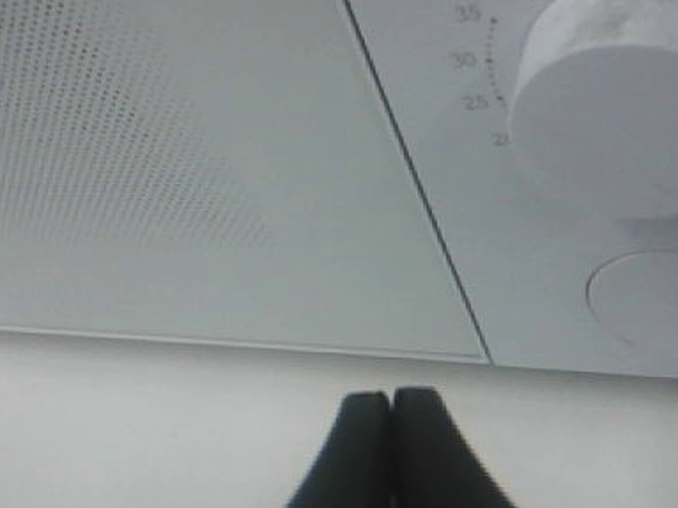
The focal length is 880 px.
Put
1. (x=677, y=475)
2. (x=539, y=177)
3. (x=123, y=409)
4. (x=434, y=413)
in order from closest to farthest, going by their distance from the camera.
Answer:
1. (x=434, y=413)
2. (x=539, y=177)
3. (x=677, y=475)
4. (x=123, y=409)

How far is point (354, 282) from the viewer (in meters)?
0.212

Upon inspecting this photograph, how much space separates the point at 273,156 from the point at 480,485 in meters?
0.110

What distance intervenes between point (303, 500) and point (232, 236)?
13.0cm

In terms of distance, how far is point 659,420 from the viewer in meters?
0.213

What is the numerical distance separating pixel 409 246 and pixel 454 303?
2.1cm

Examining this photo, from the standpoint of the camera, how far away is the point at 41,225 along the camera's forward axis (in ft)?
0.775

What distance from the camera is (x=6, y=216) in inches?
9.36

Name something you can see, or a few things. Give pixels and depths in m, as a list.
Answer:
- round button (677, 305): 0.182 m

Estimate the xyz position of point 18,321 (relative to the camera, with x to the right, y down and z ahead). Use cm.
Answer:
(-10.1, 2.1, 28.6)

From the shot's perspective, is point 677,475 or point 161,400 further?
point 161,400

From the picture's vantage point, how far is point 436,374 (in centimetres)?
24.1

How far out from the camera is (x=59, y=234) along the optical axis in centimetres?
23.6

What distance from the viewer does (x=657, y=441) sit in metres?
0.209

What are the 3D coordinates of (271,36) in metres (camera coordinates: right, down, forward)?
(-0.012, -0.039, 0.159)

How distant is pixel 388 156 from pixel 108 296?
0.115m

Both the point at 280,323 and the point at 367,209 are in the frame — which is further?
the point at 280,323

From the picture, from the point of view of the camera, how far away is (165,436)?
256mm
